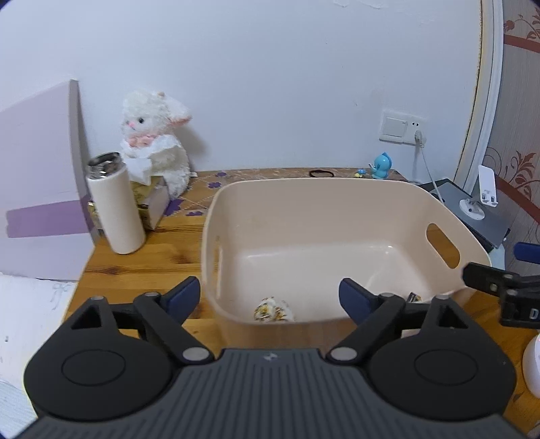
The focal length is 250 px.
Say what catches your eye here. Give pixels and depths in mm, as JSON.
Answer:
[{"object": "beige plastic basin", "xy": [338, 189], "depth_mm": 339}]

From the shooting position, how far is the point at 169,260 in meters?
0.362

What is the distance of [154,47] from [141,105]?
0.162 meters

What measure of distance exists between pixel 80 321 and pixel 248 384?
7.0 centimetres

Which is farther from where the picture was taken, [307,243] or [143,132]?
[143,132]

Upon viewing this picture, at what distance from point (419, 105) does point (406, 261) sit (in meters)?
0.517

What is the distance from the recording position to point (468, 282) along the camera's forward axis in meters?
0.146

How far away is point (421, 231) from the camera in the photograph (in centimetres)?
33.4

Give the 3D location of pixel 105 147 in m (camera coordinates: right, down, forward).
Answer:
(-0.426, -0.190, 0.530)

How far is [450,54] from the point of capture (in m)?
0.493

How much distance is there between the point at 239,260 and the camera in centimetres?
36.0

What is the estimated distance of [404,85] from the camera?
555mm

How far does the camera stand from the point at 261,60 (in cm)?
48.6

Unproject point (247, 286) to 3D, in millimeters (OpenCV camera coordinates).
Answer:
(-31, 89, 329)

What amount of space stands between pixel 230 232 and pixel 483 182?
0.693m

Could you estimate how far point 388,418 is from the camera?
3.5cm

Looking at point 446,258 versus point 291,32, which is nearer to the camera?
point 446,258

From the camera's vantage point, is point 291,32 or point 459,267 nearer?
point 459,267
